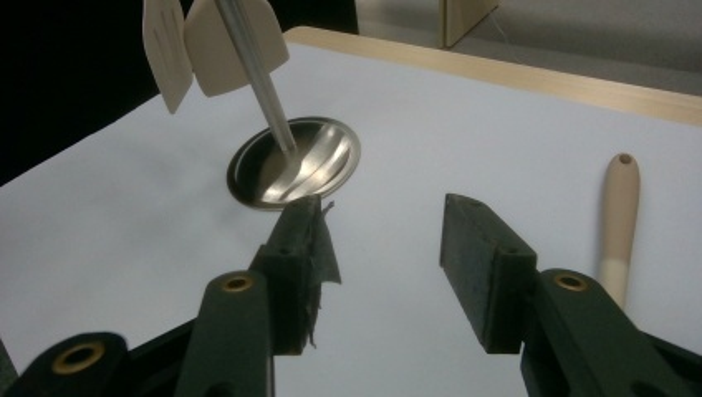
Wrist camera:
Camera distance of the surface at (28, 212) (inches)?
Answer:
15.6 in from the camera.
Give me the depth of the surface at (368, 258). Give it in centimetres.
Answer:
Approximately 28.5 cm.
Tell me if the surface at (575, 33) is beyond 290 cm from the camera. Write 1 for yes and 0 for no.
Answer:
0
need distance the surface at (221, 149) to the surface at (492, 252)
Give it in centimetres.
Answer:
Approximately 39.5 cm.
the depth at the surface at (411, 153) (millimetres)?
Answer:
It's about 360 mm away.
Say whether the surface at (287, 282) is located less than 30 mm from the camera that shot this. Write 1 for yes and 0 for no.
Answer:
0
